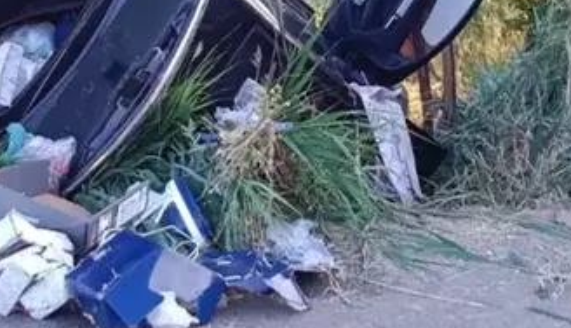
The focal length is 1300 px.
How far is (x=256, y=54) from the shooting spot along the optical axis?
5.65 meters

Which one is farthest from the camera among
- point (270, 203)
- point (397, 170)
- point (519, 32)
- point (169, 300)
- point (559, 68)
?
point (519, 32)

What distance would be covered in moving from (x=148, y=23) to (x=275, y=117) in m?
0.64

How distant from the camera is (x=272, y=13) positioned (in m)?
5.78

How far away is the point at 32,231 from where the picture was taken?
14.7 ft

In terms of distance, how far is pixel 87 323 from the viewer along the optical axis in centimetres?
425

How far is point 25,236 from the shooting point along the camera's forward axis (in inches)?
174

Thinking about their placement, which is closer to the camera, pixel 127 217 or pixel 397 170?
pixel 127 217

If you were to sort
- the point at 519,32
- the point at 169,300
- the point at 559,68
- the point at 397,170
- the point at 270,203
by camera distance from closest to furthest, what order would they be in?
the point at 169,300 < the point at 270,203 < the point at 397,170 < the point at 559,68 < the point at 519,32

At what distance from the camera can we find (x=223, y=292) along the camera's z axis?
4255mm

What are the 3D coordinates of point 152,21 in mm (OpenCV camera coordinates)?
(-533, -568, 5205)

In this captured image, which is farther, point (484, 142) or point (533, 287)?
point (484, 142)

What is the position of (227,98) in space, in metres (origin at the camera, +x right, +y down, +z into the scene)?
(-0.26, -0.29, 5.72)

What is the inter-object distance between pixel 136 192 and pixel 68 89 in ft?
2.48

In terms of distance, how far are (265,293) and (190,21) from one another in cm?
132

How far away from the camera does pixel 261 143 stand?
4895 millimetres

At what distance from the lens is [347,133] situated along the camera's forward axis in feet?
17.7

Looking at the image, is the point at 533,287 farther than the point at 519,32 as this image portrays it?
No

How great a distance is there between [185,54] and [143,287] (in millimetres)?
1400

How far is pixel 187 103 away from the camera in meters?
5.41

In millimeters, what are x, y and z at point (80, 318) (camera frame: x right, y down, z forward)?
(-667, 502, 4301)

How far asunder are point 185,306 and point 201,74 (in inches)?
61.0

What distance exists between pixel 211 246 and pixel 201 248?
91 millimetres
